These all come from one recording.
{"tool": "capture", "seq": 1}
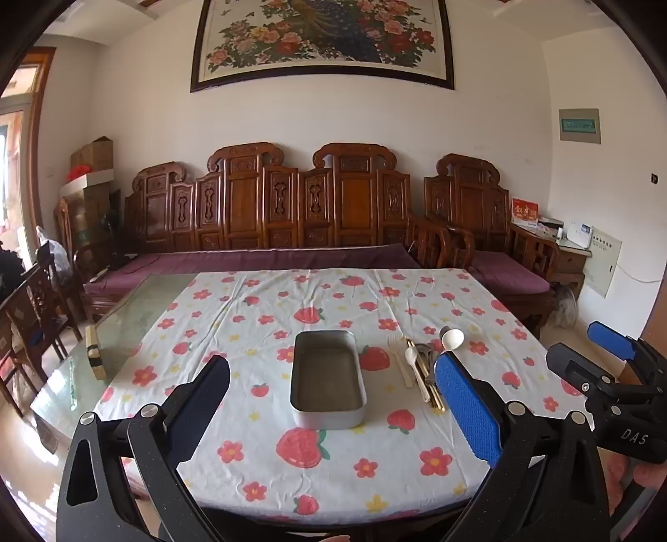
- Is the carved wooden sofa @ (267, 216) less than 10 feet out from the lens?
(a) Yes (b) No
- a
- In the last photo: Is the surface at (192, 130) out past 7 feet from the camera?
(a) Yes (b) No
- b
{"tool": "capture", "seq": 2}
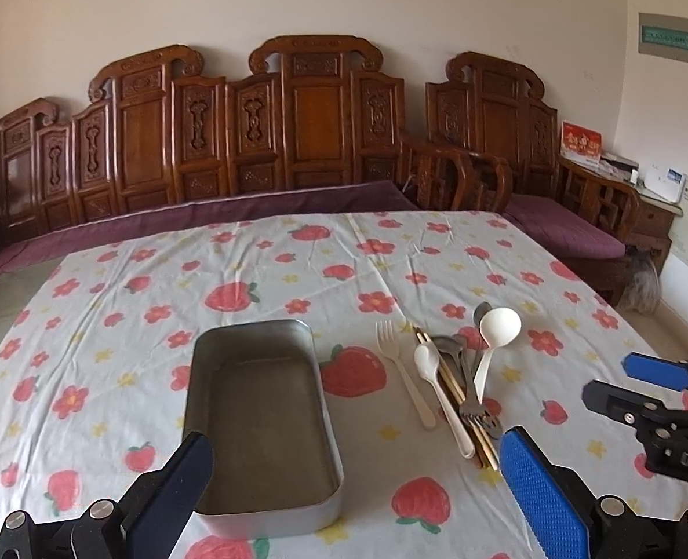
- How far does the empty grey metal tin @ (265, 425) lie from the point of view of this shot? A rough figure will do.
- 1 foot
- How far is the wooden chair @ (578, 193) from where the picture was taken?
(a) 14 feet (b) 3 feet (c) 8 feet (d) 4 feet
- d
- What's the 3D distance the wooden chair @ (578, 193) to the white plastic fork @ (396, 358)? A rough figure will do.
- 5 feet
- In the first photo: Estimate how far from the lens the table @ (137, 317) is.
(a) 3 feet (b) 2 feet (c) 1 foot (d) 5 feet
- b
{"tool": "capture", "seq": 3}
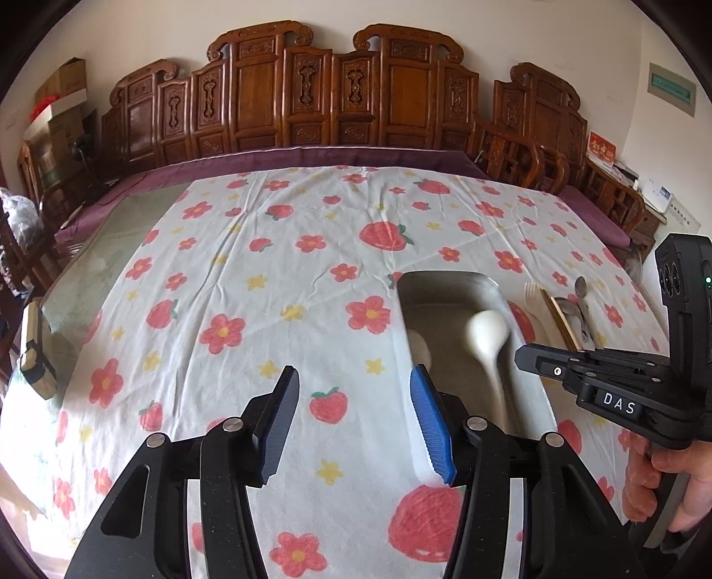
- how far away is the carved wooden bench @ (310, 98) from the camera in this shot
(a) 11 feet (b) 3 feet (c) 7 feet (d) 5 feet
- b
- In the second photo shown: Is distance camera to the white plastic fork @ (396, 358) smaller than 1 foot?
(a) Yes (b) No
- b
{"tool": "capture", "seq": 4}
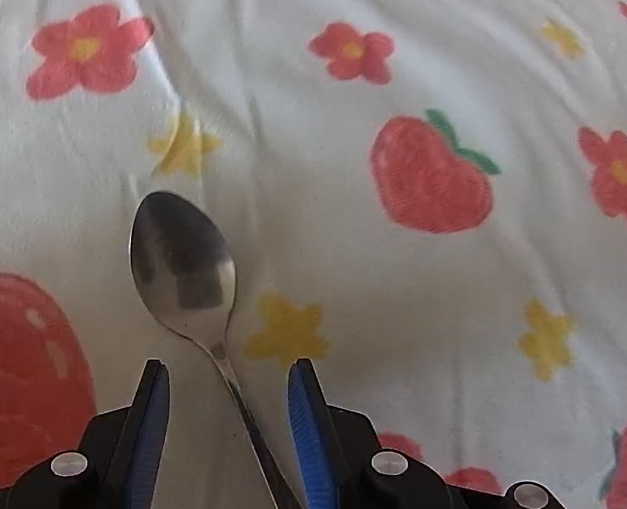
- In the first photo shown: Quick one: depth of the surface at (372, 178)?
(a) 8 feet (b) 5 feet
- b
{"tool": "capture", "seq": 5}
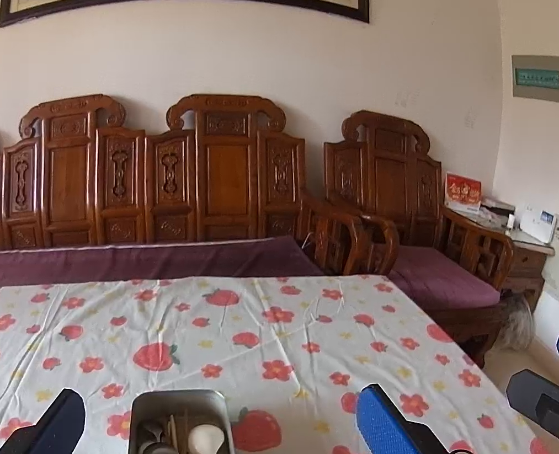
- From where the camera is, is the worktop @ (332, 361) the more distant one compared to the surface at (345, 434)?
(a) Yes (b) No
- a
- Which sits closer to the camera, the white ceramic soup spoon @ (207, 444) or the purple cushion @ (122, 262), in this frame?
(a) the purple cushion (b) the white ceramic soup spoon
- b
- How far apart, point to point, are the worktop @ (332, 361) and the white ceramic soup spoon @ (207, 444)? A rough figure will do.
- 1 foot
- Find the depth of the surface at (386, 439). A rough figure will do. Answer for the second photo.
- 1 foot
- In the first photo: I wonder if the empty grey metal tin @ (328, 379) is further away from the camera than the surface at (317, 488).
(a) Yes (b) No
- a
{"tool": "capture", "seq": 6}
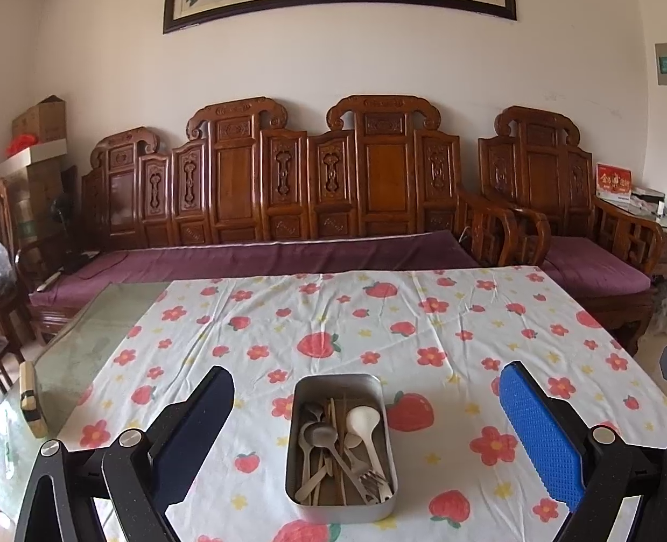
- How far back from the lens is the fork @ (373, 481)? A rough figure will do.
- 1 foot
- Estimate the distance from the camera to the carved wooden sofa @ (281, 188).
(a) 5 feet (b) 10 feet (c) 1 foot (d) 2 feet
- a
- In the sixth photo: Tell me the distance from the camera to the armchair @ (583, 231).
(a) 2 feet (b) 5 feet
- b
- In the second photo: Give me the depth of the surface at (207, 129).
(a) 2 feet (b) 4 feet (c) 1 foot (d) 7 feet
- b
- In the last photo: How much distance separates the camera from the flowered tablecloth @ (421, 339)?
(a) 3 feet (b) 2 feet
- b
